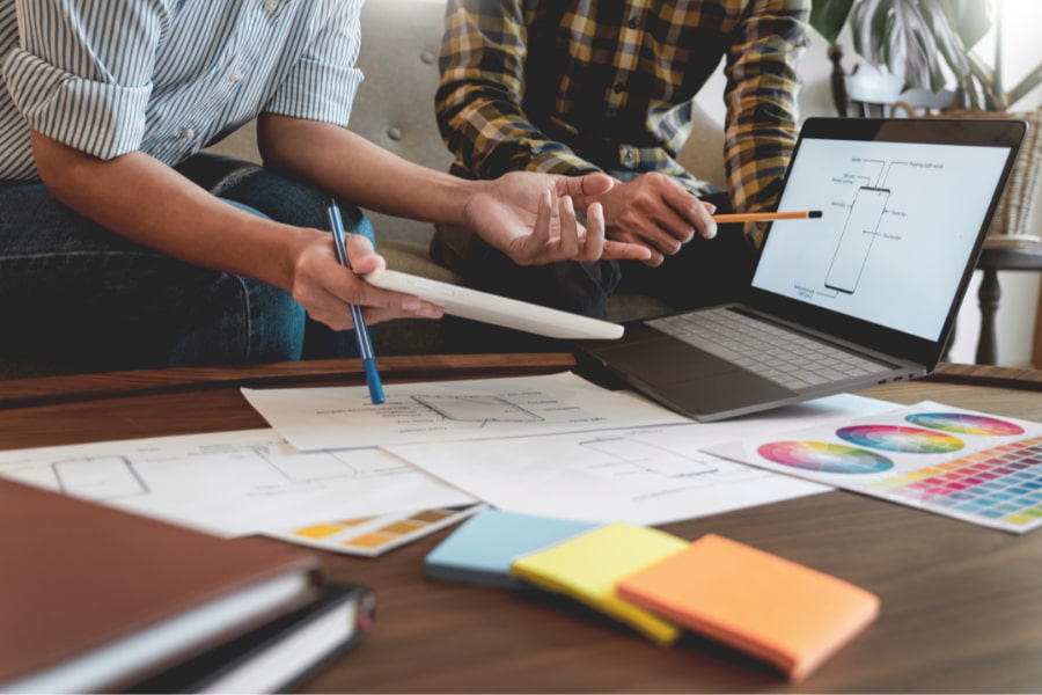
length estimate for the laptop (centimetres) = 34.7
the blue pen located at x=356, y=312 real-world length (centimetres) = 13.8
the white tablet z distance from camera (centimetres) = 82.2
